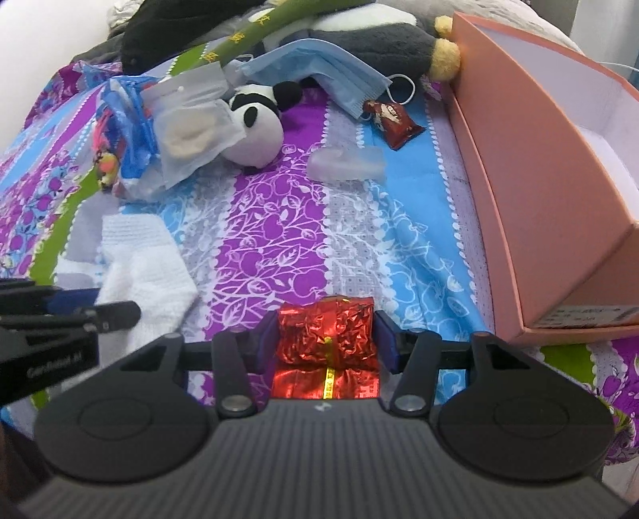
(1) Depth of the point at (x=239, y=293) from the viewer (cm)? No need to be exact. Don't use digits.
Solution: Nineteen centimetres.
(2) is the point at (x=504, y=378) more distant from the lens than the point at (x=377, y=202)
Answer yes or no.
Solution: No.
(3) Which is the closer of the two, the point at (x=219, y=355) or the point at (x=553, y=194)?
Solution: The point at (x=219, y=355).
(4) The point at (x=273, y=212) — depth (cm)? No need to be exact. Don't use digits.
Solution: Twenty-two centimetres.
